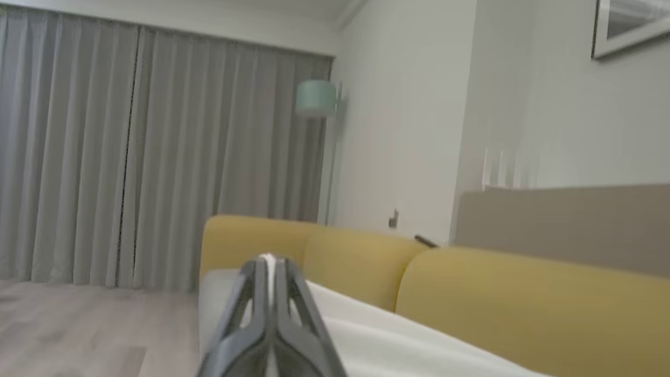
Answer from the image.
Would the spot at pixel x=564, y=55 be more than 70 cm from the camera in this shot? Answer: Yep.
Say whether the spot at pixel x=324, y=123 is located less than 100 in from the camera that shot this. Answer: Nope.
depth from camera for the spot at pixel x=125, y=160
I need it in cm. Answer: 311.9 cm.
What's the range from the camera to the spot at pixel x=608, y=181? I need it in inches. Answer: 59.1 in.
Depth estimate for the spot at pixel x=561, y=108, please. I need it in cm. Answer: 174.6 cm.
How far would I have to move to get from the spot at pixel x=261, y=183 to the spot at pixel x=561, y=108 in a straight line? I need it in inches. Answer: 88.2 in.
